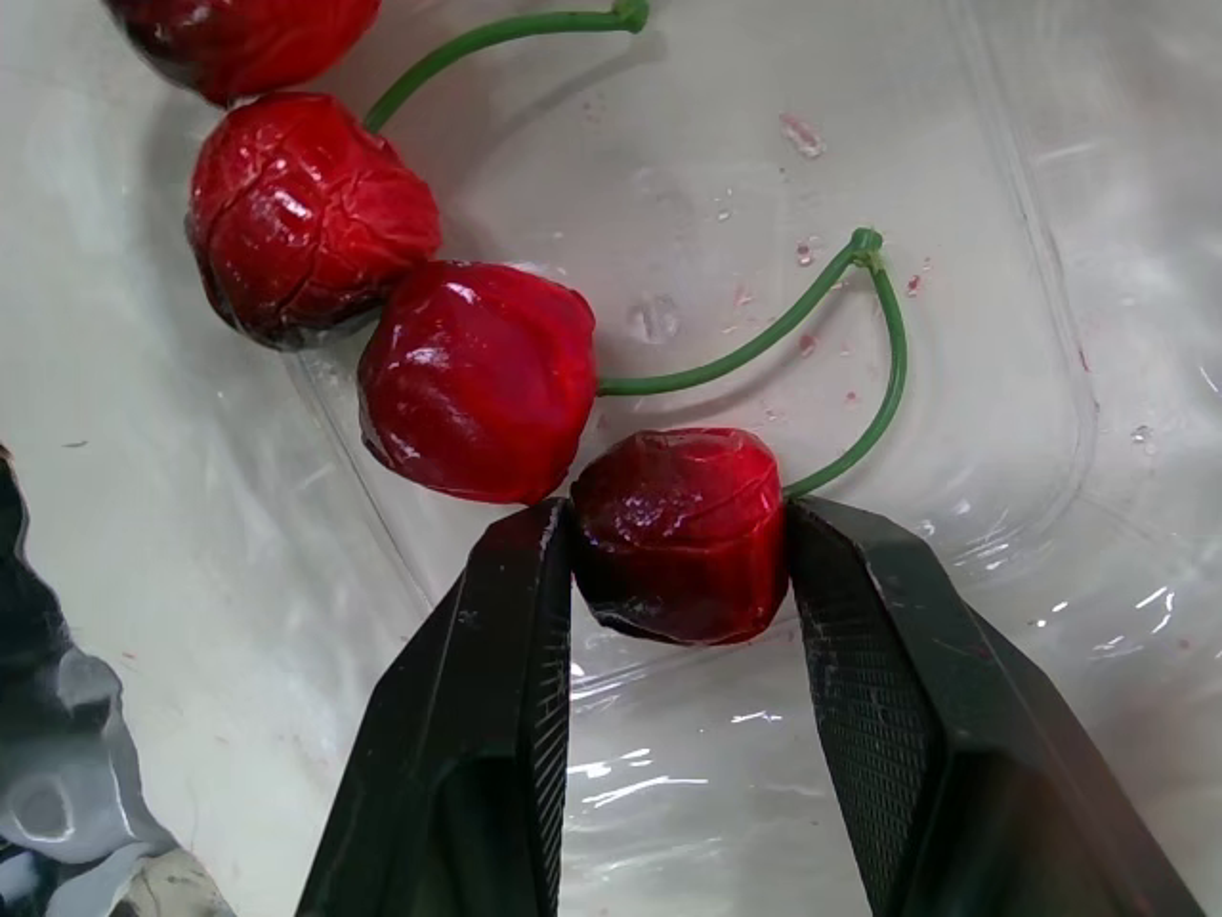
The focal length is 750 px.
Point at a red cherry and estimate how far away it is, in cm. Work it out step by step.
Pixel: (312, 218)
Endpoints: (208, 297), (380, 137)
Size in the image = √((380 - 208)² + (297 - 137)²) = 235 px
True size ≈ 3.0 cm
Depth = focal length × true size / size in the image = 750 × 3.0 / 235 = 9.6 cm
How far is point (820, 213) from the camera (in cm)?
10.2
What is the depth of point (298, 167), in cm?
8.8
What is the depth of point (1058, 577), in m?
0.11
